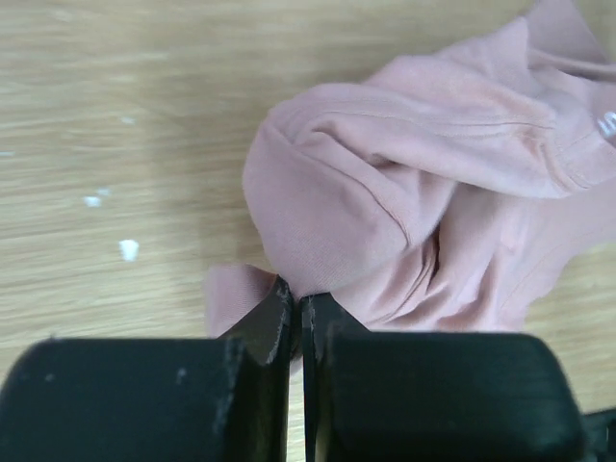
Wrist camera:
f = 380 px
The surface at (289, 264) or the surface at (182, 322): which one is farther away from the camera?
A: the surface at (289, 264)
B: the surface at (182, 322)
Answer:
B
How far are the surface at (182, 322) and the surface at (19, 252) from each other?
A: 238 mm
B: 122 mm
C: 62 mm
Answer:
B
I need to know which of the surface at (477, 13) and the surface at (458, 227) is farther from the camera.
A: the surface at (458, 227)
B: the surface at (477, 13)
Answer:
B
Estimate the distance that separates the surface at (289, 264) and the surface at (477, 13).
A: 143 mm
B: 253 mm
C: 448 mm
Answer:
B
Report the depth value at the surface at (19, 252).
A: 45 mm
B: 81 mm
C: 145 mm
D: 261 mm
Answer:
D
